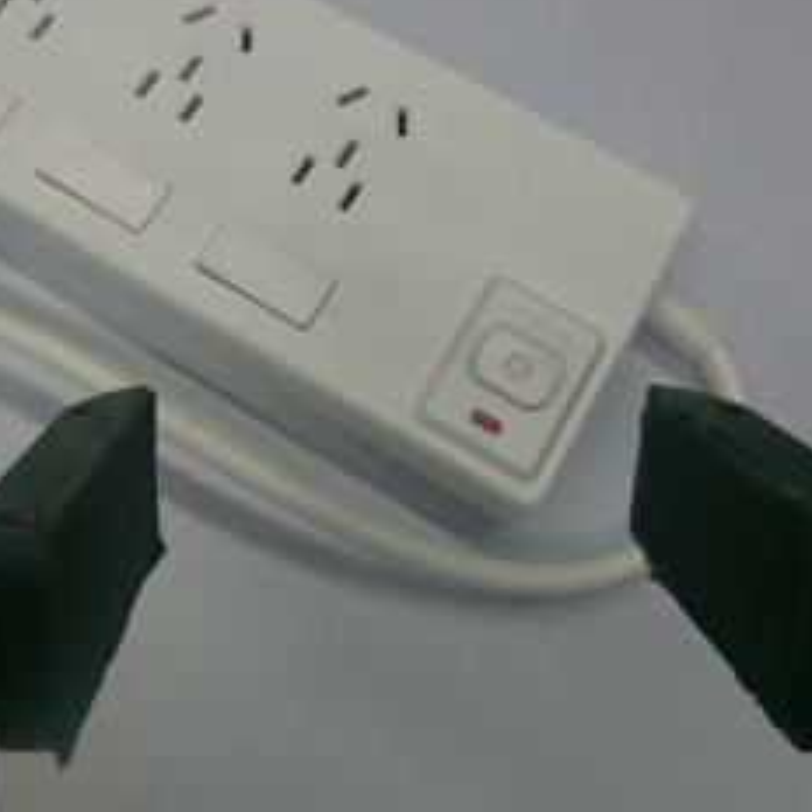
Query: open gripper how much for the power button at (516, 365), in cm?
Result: 1.8 centimetres
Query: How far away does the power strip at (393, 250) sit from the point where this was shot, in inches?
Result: 6.7 inches
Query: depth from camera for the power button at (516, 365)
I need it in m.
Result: 0.162 metres
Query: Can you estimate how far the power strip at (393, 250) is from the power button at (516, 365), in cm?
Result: 3.7 centimetres
